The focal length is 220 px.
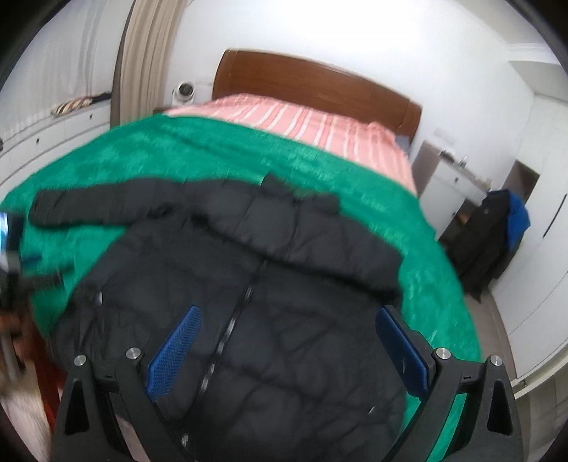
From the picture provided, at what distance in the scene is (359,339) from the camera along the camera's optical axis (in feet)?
0.896

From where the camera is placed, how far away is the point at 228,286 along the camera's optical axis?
0.963ft

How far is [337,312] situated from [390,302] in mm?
126

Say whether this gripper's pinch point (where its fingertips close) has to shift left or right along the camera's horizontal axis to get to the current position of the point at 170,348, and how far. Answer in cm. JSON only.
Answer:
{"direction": "left", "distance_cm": 4.8}

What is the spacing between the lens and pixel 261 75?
151.2 cm

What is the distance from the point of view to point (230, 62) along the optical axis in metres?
1.470

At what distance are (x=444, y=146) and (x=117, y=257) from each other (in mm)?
2441

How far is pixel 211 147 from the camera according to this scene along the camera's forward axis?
2.367 feet

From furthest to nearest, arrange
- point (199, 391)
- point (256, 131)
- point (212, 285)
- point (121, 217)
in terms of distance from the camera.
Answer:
point (256, 131) > point (121, 217) > point (212, 285) > point (199, 391)

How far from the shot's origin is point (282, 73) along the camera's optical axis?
1.472 meters

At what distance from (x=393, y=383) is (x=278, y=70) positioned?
6.943 feet

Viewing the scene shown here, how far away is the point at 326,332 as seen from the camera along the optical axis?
10.55 inches

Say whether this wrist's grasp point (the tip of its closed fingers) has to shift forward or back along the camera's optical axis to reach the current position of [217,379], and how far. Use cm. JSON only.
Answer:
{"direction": "forward", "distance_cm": 6.4}

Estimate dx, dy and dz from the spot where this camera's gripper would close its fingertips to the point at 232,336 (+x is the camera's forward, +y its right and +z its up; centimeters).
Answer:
(10.4, -6.4, -7.1)

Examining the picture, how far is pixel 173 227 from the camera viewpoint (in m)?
0.356

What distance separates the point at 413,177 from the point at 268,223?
72.88 inches

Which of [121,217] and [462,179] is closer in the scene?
[121,217]

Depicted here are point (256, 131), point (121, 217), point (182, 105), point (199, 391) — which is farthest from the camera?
point (182, 105)

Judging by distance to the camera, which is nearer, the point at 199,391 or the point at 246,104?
the point at 199,391

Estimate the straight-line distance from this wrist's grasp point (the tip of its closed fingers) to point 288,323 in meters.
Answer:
0.153

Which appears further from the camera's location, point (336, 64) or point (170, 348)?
point (336, 64)

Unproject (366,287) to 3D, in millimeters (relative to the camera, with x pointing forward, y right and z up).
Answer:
(349, 134, -73)

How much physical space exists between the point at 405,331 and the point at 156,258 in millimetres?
336

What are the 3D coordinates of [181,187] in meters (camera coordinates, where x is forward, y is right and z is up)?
(0.444, -0.239, 0.128)

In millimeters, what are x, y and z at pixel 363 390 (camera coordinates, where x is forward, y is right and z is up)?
(219, 96, -185)

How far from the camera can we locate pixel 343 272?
1.209 feet

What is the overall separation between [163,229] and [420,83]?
2184mm
